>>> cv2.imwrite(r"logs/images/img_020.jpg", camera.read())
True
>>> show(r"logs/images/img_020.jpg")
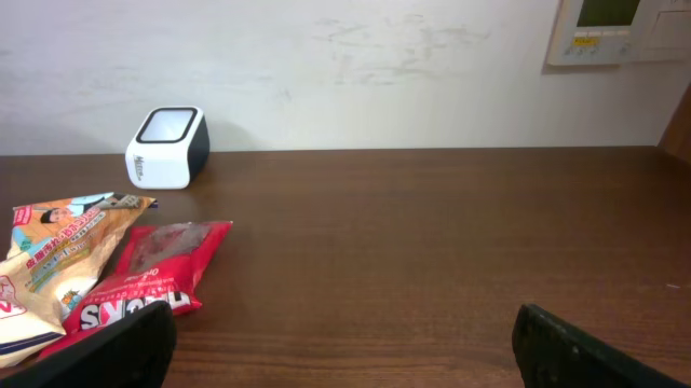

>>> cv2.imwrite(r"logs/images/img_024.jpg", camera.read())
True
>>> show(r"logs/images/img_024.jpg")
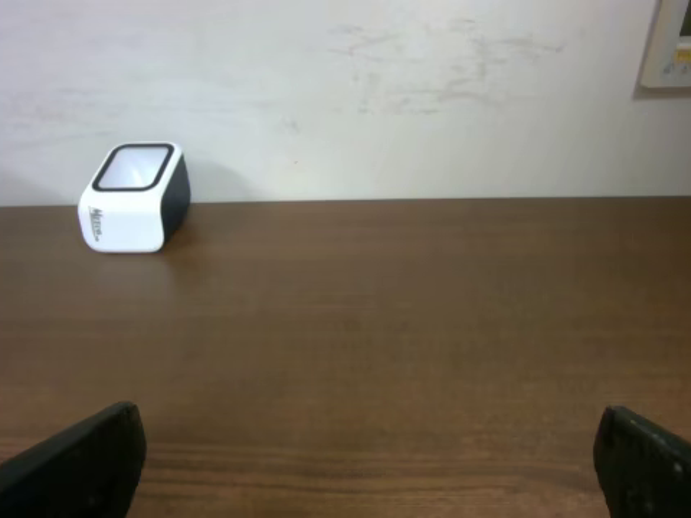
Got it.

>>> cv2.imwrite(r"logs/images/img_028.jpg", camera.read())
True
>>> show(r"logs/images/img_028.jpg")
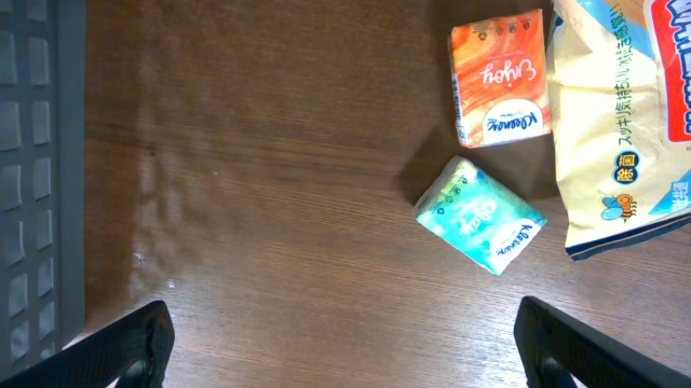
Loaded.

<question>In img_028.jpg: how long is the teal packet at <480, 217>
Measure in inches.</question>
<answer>3.0</answer>
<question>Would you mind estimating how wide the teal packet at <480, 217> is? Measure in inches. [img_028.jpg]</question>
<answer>2.1</answer>
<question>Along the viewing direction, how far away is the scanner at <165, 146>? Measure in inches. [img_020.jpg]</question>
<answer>19.2</answer>
